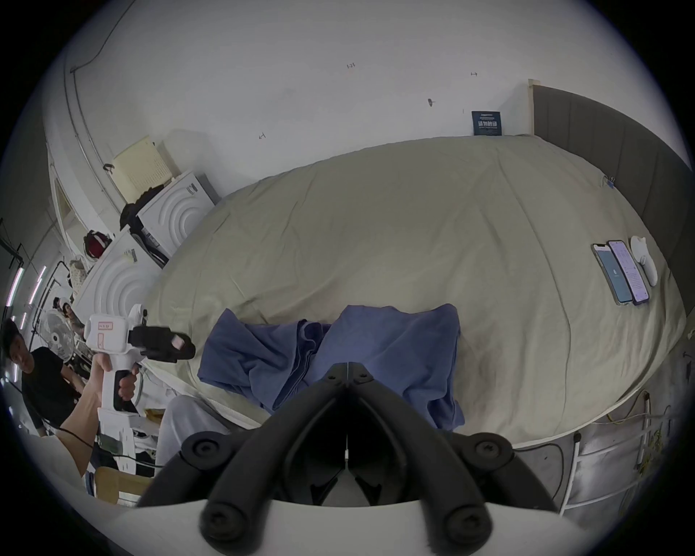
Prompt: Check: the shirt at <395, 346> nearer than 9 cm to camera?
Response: Nope.

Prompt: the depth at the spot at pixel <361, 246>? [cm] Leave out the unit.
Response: 40.7

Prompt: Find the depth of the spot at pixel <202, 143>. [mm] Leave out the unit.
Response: 1022

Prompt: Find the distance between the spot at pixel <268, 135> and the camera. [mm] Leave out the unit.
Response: 992

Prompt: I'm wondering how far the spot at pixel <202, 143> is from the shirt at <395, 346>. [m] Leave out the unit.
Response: 1.715

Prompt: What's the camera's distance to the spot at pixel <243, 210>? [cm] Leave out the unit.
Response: 81.9

